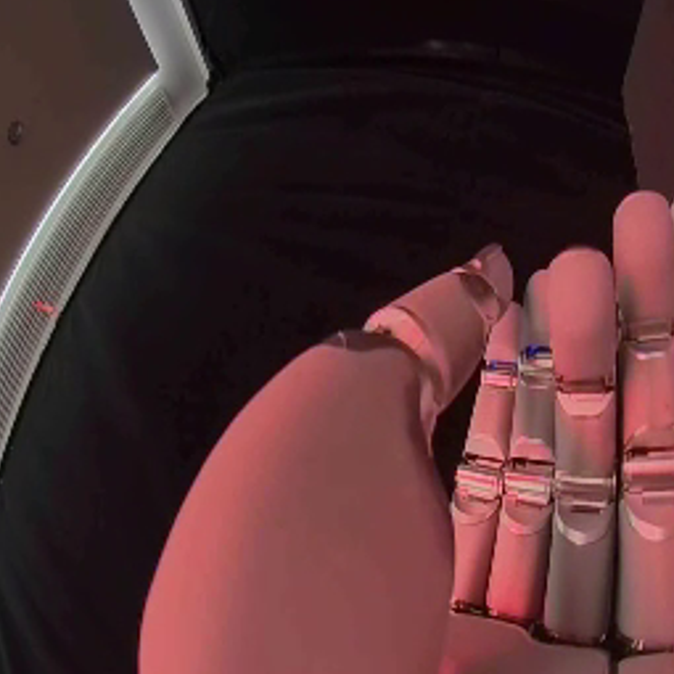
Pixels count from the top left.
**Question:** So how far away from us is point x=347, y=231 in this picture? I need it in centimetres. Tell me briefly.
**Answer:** The depth of point x=347, y=231 is 89.2 centimetres.

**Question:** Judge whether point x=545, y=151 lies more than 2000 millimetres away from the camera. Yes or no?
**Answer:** No.

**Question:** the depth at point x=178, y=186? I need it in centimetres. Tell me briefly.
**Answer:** Point x=178, y=186 appears at a camera distance of 124.2 centimetres.

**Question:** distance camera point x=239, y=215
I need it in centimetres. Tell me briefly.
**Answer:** In camera coordinates, point x=239, y=215 has a depth of 104.7 centimetres.

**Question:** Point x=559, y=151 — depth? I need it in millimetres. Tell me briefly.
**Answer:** Point x=559, y=151 sits 843 millimetres from the camera.

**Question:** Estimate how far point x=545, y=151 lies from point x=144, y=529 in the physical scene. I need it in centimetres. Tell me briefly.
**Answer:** Point x=545, y=151 lies at a distance from point x=144, y=529 of about 126.7 centimetres.

